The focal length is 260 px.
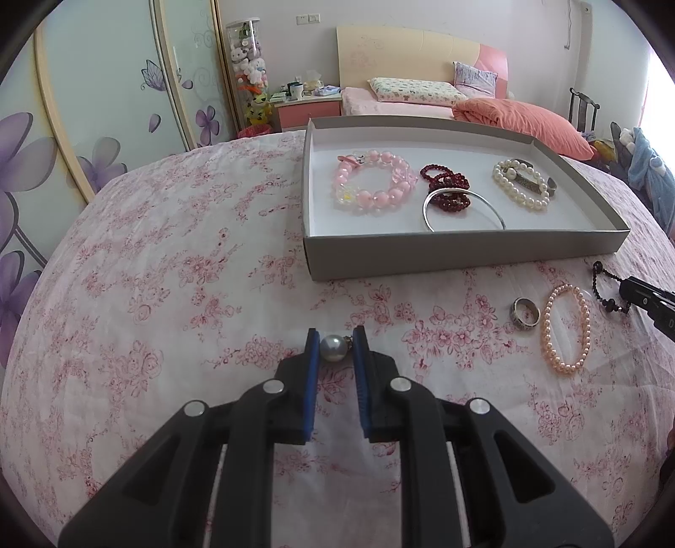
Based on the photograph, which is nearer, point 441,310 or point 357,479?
point 357,479

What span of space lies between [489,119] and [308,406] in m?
1.34

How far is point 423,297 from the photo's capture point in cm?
14.4

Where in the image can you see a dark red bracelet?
[446, 188]

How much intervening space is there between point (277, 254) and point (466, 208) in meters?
0.16

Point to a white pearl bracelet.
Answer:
(520, 186)

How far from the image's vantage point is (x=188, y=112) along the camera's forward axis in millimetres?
1078

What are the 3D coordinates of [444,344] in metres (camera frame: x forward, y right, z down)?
(0.125, 0.057, 0.036)

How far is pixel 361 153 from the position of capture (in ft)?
0.78

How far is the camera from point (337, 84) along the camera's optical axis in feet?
5.47

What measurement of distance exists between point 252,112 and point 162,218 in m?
1.90

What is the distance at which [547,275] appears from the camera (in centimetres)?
14.7

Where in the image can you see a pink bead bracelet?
[373, 181]

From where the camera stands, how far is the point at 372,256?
0.14 m

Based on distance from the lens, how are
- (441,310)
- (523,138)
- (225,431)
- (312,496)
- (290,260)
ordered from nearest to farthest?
1. (225,431)
2. (312,496)
3. (441,310)
4. (290,260)
5. (523,138)

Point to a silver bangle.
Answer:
(461, 207)

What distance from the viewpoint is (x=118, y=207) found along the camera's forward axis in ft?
0.81

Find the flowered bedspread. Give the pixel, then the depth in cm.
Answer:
(168, 274), 16.5 cm

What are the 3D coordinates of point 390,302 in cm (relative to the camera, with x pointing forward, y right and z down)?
(14.3, 3.0, 1.5)

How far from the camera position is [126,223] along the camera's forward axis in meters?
0.22

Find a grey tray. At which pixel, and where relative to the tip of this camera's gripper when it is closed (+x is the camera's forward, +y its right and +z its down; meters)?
(463,253), offset (0.009, 0.075, -0.047)

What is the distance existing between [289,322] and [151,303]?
0.11 m

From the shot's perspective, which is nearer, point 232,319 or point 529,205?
point 232,319
